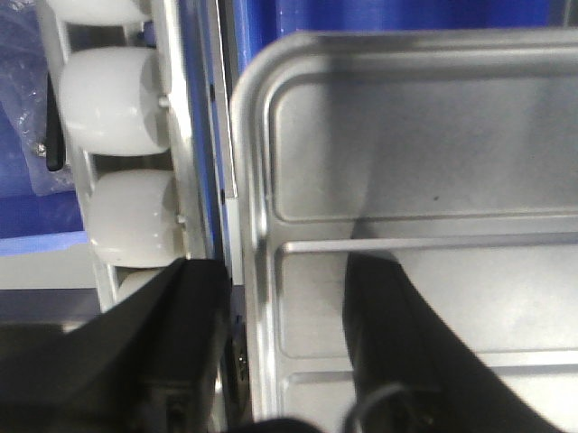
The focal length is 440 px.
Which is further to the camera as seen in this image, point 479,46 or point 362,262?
point 362,262

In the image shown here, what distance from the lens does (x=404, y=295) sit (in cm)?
10.4

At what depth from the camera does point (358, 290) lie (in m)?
0.108

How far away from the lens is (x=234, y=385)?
0.569 feet

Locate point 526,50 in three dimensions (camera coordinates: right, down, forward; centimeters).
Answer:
(5.5, -3.3, 10.1)

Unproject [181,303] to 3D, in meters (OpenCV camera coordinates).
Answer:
(-0.022, 0.024, 0.099)

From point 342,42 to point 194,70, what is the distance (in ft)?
0.173

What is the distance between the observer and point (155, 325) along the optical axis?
0.088 metres

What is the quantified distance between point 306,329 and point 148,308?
60mm

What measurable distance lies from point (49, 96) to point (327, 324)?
1.715 ft

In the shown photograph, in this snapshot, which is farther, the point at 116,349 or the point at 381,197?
the point at 381,197

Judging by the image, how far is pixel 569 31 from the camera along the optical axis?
9.8 centimetres

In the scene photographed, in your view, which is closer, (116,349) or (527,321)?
(116,349)

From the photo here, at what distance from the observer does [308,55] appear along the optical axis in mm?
102

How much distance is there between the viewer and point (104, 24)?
5.03 inches

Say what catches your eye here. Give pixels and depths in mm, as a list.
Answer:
- tray [361,144]: 112 mm

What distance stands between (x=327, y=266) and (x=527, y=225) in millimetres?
54

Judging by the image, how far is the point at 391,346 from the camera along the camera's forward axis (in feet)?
0.272
